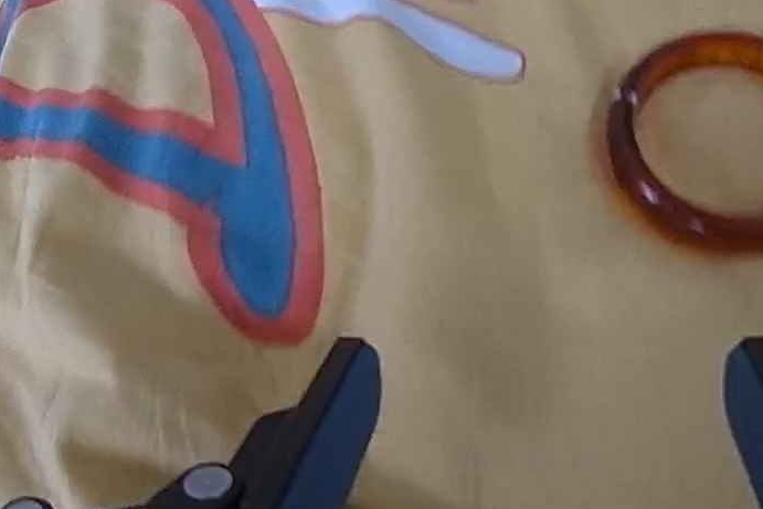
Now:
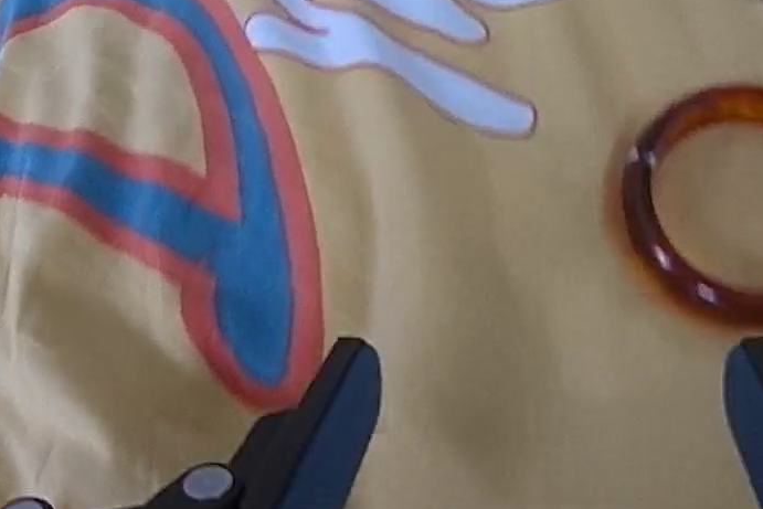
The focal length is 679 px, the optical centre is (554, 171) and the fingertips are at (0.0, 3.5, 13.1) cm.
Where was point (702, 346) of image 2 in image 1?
[686, 270]
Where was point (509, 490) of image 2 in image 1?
[502, 410]
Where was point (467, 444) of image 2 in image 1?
[461, 366]
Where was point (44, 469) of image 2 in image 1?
[51, 408]
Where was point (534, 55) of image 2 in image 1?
[523, 9]
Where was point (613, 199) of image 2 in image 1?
[598, 135]
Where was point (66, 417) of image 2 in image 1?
[74, 355]
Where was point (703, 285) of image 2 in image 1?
[687, 214]
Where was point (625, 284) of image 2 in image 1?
[610, 213]
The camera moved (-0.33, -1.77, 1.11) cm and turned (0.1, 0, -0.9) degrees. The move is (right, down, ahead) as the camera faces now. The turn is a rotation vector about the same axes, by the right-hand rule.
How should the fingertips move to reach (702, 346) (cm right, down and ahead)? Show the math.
In image 1: (686, 270)
Lens distortion: small
Without the rotation = (686, 270) rotated by (-0.1, 0, 0.9) degrees = (684, 273)
Disparity in y = 273 − 346 = -73 px
Pixels from centre = 273 − 171 = 102 px
Depth = (focal length × move down − pixels from centre × move ahead) ÷ disparity = (679 × (-1.77) − 102 × 1.11) ÷ (-73) = (-1201.83 − 113.22) ÷ (-73) = -1315.05 ÷ (-73) = 18.0 cm
Right of the camera ≈ 4.1 cm
Down from the camera ≈ 4.8 cm
Offset = (right, down, depth) − fingertips = (4.1, 4.8, 18.0) − (0.0, 3.5, 13.1) = (4.1, 1.3, 4.9) cm
Would closing now pinch that exact spot? no
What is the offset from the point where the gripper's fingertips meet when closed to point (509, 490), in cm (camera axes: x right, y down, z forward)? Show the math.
In image 1: (502, 410)
Lens distortion: too large to triangulate
Depth by eye ≈ 15.2 cm
Right of the camera ≈ -1.1 cm
Down from the camera ≈ 7.8 cm
Offset = (right, down, depth) − fingertips = (-1.1, 7.8, 15.2) − (0.0, 3.5, 13.1) = (-1.1, 4.3, 2.1) cm
Would closing now pinch that exact spot? no
